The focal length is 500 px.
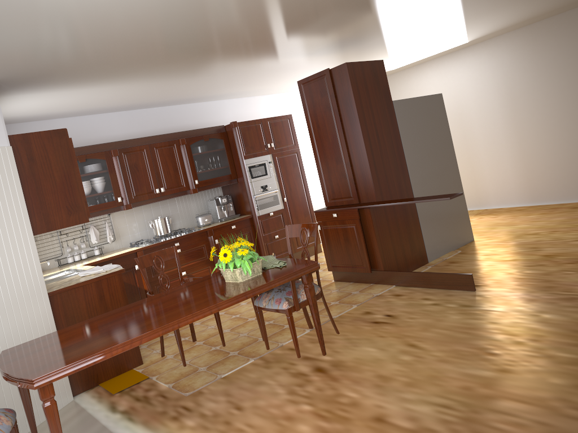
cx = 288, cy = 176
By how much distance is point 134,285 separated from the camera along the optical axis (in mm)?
5433

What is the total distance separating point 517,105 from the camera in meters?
7.02

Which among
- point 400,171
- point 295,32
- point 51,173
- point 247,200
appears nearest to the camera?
point 51,173

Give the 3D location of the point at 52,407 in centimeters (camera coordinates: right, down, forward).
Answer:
(-96, 94, 204)

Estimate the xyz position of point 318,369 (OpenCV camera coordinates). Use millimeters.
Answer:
(195, 1271, 3282)

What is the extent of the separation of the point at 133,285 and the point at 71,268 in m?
0.71

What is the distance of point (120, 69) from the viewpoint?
4.18 m

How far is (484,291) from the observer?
13.3 ft

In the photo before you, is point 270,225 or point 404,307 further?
point 270,225

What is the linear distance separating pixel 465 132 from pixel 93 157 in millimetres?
5386

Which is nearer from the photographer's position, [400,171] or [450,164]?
[400,171]

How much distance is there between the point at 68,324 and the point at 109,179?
2048 millimetres

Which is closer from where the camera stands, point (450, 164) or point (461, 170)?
point (450, 164)

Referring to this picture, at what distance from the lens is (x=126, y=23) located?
313 cm

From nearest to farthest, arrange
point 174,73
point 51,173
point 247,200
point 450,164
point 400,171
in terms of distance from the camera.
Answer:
point 51,173 < point 174,73 < point 400,171 < point 450,164 < point 247,200

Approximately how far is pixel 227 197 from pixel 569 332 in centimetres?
438

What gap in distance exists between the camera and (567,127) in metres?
6.57

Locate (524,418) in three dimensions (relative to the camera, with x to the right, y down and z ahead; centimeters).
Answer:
(107, 110, 226)

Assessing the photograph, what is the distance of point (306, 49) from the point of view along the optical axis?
16.7ft

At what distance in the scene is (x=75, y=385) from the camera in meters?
3.81

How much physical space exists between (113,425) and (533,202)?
20.3ft

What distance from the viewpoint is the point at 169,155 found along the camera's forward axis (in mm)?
5997

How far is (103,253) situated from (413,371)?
13.0 ft
